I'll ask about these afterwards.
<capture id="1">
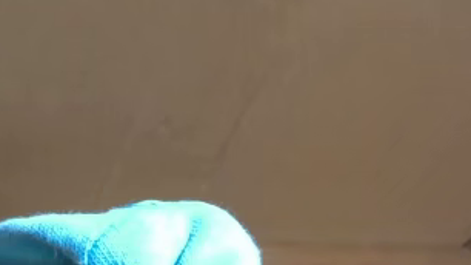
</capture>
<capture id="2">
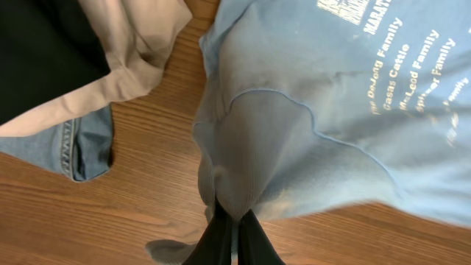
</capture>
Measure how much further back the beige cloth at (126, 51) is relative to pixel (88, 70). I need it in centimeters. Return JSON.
{"estimate_cm": 3.1}
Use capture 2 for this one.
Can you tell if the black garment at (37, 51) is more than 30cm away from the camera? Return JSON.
{"estimate": false}
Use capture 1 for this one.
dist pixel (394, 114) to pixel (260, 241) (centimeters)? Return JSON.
{"estimate_cm": 30.8}
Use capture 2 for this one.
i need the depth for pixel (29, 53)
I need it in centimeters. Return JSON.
{"estimate_cm": 16.1}
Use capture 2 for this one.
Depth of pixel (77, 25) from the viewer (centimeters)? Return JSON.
{"estimate_cm": 16.4}
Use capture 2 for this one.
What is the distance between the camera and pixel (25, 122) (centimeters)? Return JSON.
{"estimate_cm": 22.7}
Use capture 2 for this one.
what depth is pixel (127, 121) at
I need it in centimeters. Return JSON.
{"estimate_cm": 29.2}
